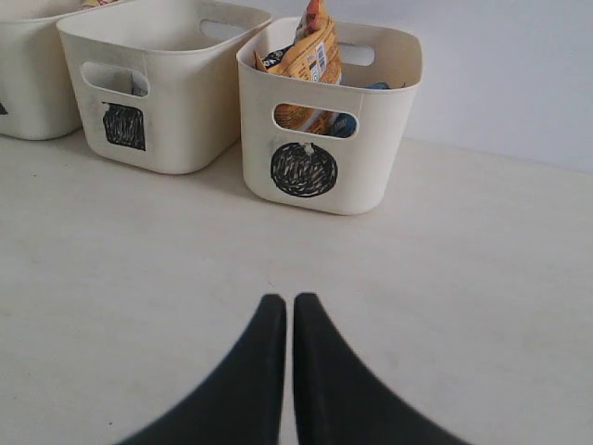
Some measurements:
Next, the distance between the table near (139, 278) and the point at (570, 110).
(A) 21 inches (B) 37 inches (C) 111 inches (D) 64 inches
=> A
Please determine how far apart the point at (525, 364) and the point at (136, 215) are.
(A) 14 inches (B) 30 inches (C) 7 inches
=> A
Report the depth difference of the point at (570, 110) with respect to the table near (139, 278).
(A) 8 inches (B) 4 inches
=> A
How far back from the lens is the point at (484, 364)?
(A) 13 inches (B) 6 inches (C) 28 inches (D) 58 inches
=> A
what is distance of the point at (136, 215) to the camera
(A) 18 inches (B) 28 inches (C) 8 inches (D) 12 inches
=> A
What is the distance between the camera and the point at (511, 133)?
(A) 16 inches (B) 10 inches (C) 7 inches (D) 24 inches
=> D
